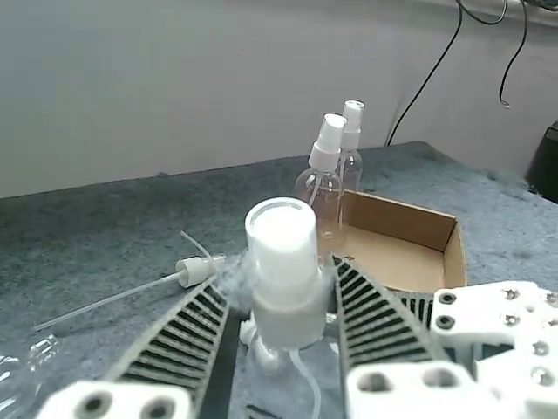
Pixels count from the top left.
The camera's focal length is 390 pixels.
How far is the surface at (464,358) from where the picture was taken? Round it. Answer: Maybe 12 centimeters.
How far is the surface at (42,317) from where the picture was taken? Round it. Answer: Maybe 36 centimeters.
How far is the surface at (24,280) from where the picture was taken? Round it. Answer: Maybe 40 centimeters.
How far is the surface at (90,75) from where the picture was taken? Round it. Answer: Maybe 52 centimeters.
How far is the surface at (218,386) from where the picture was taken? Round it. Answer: Maybe 9 centimeters.
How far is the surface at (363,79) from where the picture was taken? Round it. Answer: Maybe 73 centimeters.
